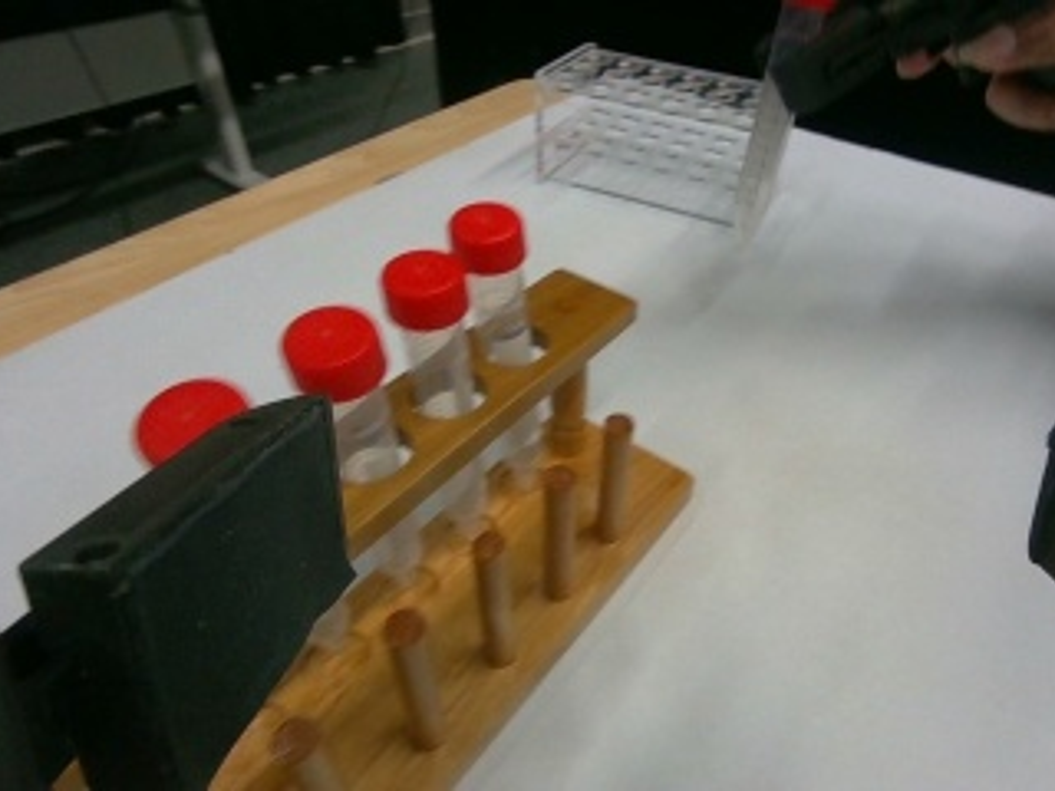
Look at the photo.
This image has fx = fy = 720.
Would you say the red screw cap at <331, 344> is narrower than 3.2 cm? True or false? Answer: true
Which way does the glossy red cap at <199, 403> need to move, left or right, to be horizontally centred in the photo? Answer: right
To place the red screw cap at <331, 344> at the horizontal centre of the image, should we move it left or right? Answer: right
